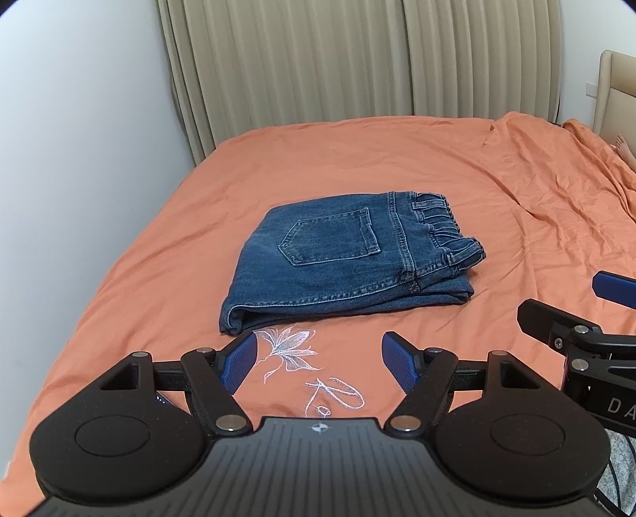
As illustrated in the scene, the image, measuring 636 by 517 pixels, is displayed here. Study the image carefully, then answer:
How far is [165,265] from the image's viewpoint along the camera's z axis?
0.462m

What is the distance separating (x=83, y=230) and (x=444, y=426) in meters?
1.177

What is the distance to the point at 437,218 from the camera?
1.382 ft

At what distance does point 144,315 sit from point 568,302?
1.995 feet

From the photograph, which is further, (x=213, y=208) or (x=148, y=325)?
(x=213, y=208)

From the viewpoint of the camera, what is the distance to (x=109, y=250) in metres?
0.966

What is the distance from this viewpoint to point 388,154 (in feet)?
2.522

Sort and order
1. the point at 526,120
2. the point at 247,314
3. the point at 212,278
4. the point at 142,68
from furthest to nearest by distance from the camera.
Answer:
the point at 142,68 > the point at 526,120 > the point at 212,278 > the point at 247,314

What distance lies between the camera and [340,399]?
0.271 meters

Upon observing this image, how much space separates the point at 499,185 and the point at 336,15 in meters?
1.307

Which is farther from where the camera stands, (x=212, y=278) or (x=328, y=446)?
(x=212, y=278)

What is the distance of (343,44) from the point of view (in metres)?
1.266

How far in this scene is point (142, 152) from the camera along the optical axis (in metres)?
1.157

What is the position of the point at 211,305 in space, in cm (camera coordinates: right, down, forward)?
(-14.3, 5.3, 38.3)

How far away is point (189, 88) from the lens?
134.0 cm

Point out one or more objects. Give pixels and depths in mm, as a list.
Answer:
- orange bedsheet (496, 191): 577 mm

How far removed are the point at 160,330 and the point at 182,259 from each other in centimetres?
15.7

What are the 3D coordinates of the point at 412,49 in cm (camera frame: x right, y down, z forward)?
(53.1, -120.4, 126.8)
